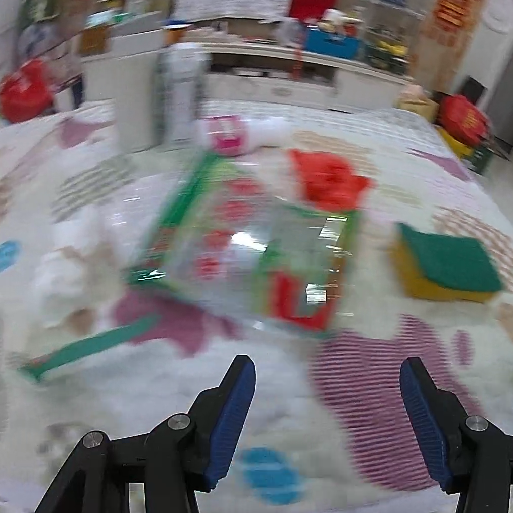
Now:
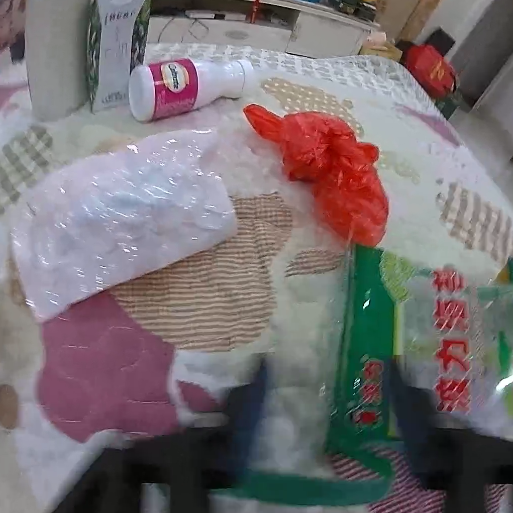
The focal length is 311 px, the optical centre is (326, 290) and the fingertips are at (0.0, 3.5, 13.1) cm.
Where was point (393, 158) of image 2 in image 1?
[398, 190]
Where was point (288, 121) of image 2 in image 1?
[304, 160]
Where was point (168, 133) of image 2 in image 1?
[220, 166]
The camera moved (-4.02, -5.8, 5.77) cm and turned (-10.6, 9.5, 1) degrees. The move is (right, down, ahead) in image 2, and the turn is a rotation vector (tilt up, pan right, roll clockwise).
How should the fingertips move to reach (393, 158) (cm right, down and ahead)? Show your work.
In image 1: (398, 190)
Lens distortion: large, but it has little effect on this depth
Without the rotation = (398, 190) rotated by (10.6, -9.5, -1) degrees = (346, 124)
Disparity in x = 346 - 393 = -47 px
Pixels from centre = 346 - 326 = 20 px
Depth = (focal length * move right - pixels from centre * move ahead) / disparity = (311 * (-4.02) - 20 * 5.77) / (-47) = (-1250.22 - 115.4) / (-47) = -1365.62 / (-47) = 29.1 cm
Right of the camera ≈ 6.7 cm
Down from the camera ≈ -13.4 cm
Offset = (right, down, depth) - fingertips = (6.7, -13.4, 29.1) - (0.0, 3.5, 13.1) = (6.7, -16.9, 16.0) cm
Would closing now pinch that exact spot? no
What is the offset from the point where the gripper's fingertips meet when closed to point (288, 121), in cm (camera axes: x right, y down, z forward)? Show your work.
In image 1: (304, 160)
Lens distortion: large, but it has little effect on this depth
Without the rotation = (304, 160) rotated by (10.6, -9.5, -1) degrees = (243, 82)
Disparity in x = 243 - 288 = -45 px
Pixels from centre = 243 - 326 = -83 px
Depth = (focal length * move right - pixels from centre * move ahead) / disparity = (311 * (-4.02) - (-83) * 5.77) / (-45) = (-1250.22 - (-478.91)) / (-45) = -771.31 / (-45) = 17.1 cm
Right of the camera ≈ -2.4 cm
Down from the camera ≈ -10.4 cm
Offset = (right, down, depth) - fingertips = (-2.4, -10.4, 17.1) - (0.0, 3.5, 13.1) = (-2.4, -13.9, 4.0) cm
Would closing now pinch that exact spot? no
